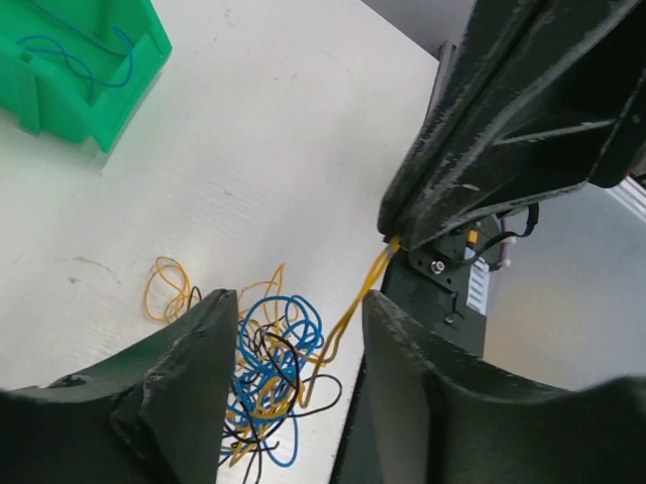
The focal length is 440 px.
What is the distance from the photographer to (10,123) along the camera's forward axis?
0.308 meters

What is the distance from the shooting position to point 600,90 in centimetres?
14.0

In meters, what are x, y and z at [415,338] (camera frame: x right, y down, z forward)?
(0.020, 0.022, 0.098)

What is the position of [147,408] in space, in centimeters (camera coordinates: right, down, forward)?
(-2.8, 2.7, 6.9)

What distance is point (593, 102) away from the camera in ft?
0.467

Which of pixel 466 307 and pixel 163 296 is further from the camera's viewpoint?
pixel 466 307

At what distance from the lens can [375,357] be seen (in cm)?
13.1

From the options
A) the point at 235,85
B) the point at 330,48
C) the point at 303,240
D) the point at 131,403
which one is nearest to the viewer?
the point at 131,403

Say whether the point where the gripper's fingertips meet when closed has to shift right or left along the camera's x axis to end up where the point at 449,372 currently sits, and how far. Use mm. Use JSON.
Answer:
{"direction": "right", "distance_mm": 31}

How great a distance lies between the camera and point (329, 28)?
0.529 m

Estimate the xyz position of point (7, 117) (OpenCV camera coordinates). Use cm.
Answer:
(-23.1, -9.1, 30.8)

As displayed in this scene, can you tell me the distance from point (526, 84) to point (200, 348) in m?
0.107

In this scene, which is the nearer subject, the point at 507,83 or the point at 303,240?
the point at 507,83

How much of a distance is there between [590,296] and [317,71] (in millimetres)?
466

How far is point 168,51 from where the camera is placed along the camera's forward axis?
0.362 m

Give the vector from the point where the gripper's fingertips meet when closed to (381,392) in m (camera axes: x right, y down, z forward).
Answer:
(0.024, 0.022, -0.026)

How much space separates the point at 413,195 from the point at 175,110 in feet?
1.042

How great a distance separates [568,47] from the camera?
114mm

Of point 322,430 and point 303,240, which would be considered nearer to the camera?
point 322,430

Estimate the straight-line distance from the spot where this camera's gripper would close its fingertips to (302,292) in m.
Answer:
0.229

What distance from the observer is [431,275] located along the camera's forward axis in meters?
0.455

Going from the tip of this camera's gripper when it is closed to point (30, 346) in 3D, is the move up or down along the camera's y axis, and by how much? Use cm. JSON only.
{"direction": "down", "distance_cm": 4.6}

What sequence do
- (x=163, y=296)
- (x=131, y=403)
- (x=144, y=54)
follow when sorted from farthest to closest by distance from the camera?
(x=144, y=54) → (x=163, y=296) → (x=131, y=403)

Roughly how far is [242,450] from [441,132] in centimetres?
26.5

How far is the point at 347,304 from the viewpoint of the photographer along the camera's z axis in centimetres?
39.6

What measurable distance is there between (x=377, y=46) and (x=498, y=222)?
26.8 centimetres

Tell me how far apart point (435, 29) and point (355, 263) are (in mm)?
415
